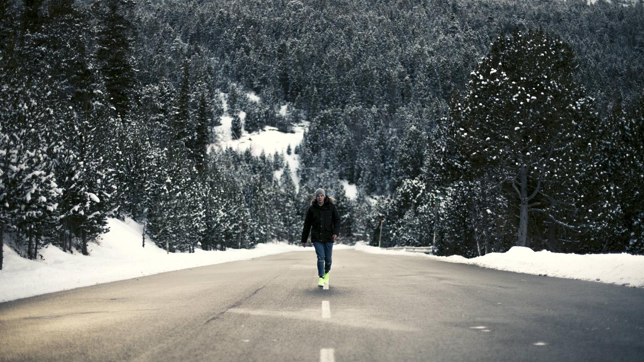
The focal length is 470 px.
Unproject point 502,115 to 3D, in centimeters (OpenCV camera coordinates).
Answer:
(965, -351, 2508)

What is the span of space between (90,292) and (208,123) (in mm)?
72136

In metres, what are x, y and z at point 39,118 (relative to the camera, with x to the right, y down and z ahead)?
(-11.19, -2.46, 18.66)

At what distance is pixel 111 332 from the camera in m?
5.72

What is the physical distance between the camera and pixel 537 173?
25745mm

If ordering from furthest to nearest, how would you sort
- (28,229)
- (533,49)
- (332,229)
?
1. (533,49)
2. (28,229)
3. (332,229)

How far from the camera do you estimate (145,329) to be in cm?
592

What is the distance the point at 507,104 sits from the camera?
81.4ft

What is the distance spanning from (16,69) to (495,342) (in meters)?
21.3

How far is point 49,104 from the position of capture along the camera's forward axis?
29.6 metres

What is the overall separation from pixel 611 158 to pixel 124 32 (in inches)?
2404

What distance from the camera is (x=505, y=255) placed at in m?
20.7

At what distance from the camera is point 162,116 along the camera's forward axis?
75478mm

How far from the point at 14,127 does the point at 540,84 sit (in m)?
24.1

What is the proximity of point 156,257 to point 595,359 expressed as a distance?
31421 mm

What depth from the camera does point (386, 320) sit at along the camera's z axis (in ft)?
21.1

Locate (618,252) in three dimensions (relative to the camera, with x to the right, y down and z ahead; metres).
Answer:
(19.19, 4.61, 30.37)

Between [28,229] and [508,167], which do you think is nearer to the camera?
[28,229]

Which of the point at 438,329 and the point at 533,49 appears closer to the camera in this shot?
the point at 438,329

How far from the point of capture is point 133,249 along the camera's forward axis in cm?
3917

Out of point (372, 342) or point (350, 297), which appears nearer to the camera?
point (372, 342)

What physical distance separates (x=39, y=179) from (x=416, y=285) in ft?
41.9

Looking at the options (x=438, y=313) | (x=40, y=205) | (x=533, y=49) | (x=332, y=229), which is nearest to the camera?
(x=438, y=313)
